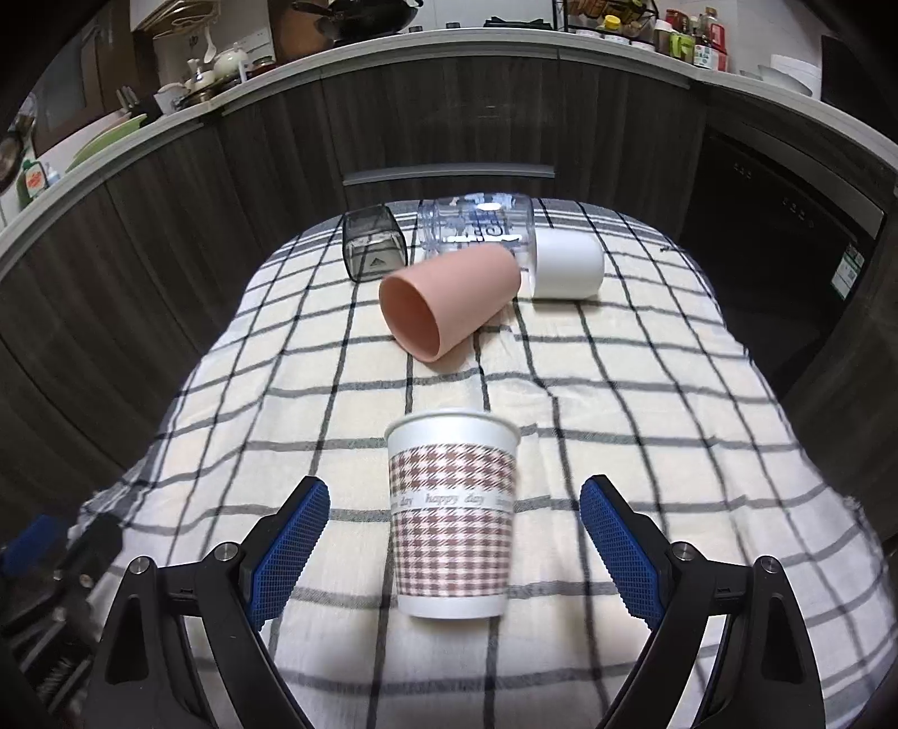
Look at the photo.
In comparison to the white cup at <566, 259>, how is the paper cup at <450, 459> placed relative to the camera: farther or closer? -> Closer
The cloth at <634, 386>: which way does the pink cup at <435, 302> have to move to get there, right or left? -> Right
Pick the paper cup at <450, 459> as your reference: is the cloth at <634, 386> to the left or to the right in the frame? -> Right
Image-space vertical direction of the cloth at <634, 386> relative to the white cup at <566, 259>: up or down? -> Down
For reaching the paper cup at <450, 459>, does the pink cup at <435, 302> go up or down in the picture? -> Down
